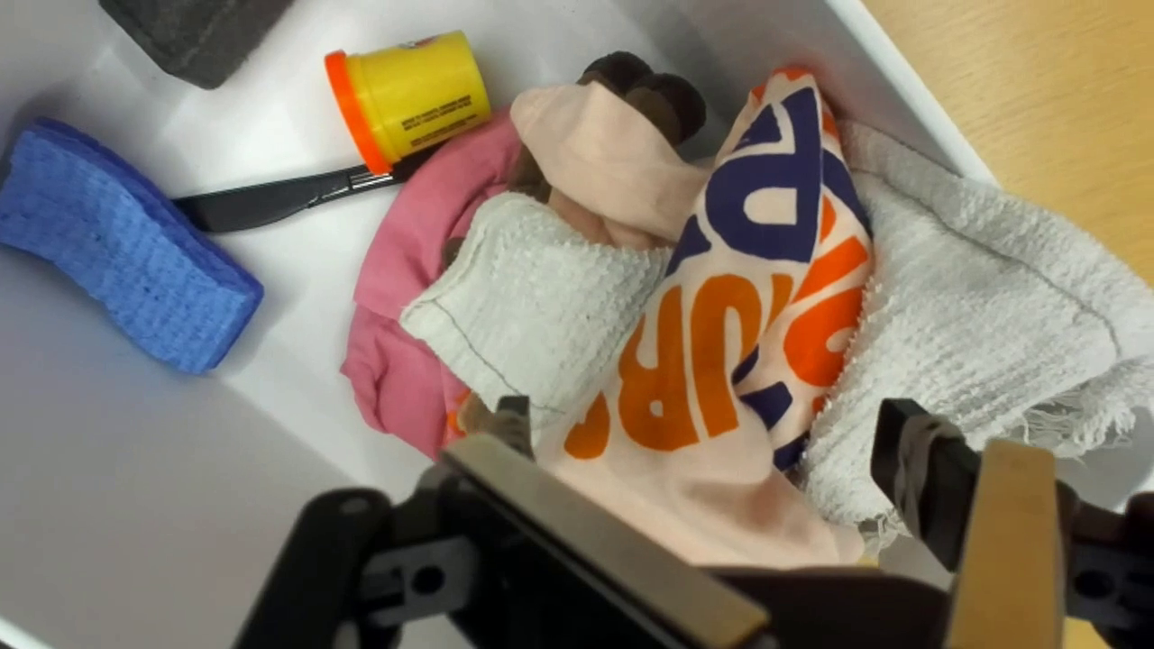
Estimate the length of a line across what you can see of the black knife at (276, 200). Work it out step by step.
Real size ≈ 10.6 cm
Edges: (189, 218), (413, 173)
Apparent size = √((413 - 189)² + (218 - 173)²) = 228 px
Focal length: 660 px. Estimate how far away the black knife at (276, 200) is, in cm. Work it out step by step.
Depth = focal length × real size / apparent size = 660 × 10.6 / 228 = 30.7 cm
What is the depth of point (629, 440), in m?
0.17
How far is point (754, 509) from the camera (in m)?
0.18
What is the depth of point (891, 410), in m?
0.15
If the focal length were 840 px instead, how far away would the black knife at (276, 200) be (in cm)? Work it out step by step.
Depth = focal length × real size / apparent size = 840 × 10.6 / 228 = 39.1 cm
